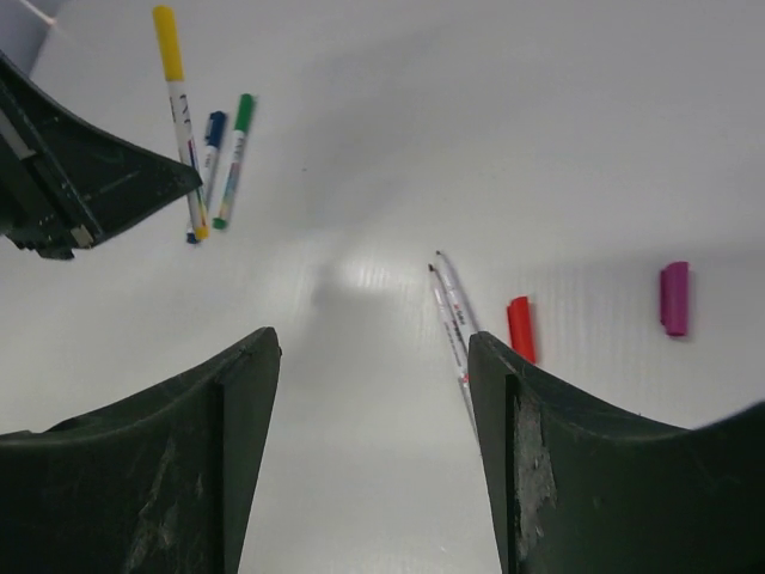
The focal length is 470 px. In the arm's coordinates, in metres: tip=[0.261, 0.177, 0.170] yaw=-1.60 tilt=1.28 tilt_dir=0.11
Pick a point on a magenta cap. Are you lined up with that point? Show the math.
Magenta cap: at (673, 280)
Going straight down, the gripper lands at: (489, 398)
Gap right in the picture ≈ 0.110 m
Gap up in the picture ≈ 0.058 m
Picture right, in the arm's axes = (cos(yaw), sin(yaw)) = (cos(-1.60), sin(-1.60)) = (-0.029, -1.000)
Picture up, in the arm's axes = (-sin(yaw), cos(yaw)) = (1.000, -0.029)
Move = gap right * picture right + gap up * picture up = 0.110 * (-0.029, -1.000) + 0.058 * (1.000, -0.029) = (0.055, -0.112) m
Target = tip + move = (0.261, 0.177) + (0.055, -0.112) = (0.316, 0.065) m
Distance to move = sqrt(0.055^2 + (-0.112)^2) = 0.125 m
Lined up (within 0.02 m)? 0.125 >= 0.02, so no
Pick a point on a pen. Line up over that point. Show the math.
Pen: at (248, 102)
Going straight down, the gripper lands at: (489, 398)
Gap right in the picture ≈ -0.210 m
Gap up in the picture ≈ 0.286 m
Picture right, in the arm's axes = (cos(yaw), sin(yaw)) = (cos(-1.60), sin(-1.60)) = (-0.029, -1.000)
Picture up, in the arm's axes = (-sin(yaw), cos(yaw)) = (1.000, -0.029)
Move = gap right * picture right + gap up * picture up = -0.210 * (-0.029, -1.000) + 0.286 * (1.000, -0.029) = (0.292, 0.202) m
Target = tip + move = (0.261, 0.177) + (0.292, 0.202) = (0.553, 0.379) m
Distance to move = sqrt(0.292^2 + 0.202^2) = 0.355 m
Lined up to begin with (within 0.02 m)? 0.355 >= 0.02, so no
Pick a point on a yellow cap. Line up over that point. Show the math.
Yellow cap: at (163, 17)
Going straight down, the gripper lands at: (489, 398)
Gap right in the picture ≈ -0.144 m
Gap up in the picture ≈ 0.206 m
Picture right, in the arm's axes = (cos(yaw), sin(yaw)) = (cos(-1.60), sin(-1.60)) = (-0.029, -1.000)
Picture up, in the arm's axes = (-sin(yaw), cos(yaw)) = (1.000, -0.029)
Move = gap right * picture right + gap up * picture up = -0.144 * (-0.029, -1.000) + 0.206 * (1.000, -0.029) = (0.210, 0.138) m
Target = tip + move = (0.261, 0.177) + (0.210, 0.138) = (0.471, 0.315) m
Distance to move = sqrt(0.210^2 + 0.138^2) = 0.251 m
Lined up to begin with (within 0.02 m)? 0.251 >= 0.02, so no
